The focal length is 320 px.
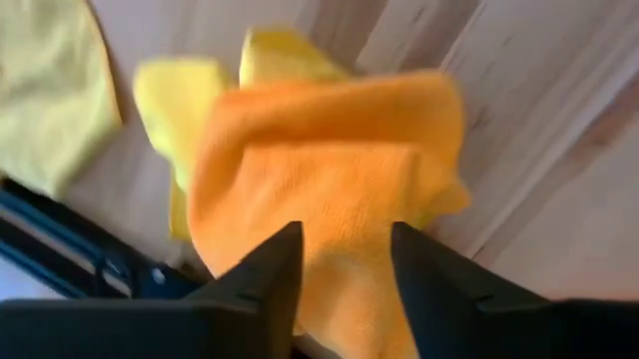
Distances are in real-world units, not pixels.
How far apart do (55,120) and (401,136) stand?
0.855 ft

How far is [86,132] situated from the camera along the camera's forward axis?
0.796 feet

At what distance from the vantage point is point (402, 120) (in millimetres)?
163

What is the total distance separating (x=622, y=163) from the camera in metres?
0.181

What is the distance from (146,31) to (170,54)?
0.022 metres

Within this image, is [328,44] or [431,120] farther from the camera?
[328,44]

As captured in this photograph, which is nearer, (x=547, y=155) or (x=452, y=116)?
(x=452, y=116)

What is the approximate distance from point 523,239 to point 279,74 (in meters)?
0.182

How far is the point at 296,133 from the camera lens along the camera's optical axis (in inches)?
5.89

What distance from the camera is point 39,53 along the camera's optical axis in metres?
0.238

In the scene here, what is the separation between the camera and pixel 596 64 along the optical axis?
0.171 m

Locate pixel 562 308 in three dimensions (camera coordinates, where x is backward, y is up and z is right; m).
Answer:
(-0.040, -0.016, 0.030)

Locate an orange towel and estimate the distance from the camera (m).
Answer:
[329, 189], 0.135 m

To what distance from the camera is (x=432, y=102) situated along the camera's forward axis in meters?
0.165

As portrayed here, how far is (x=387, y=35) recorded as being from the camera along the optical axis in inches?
7.42

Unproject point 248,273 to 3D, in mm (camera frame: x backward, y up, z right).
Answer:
(-70, -20, -16)

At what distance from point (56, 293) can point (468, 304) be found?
0.364 meters

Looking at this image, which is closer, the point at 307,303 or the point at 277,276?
the point at 277,276
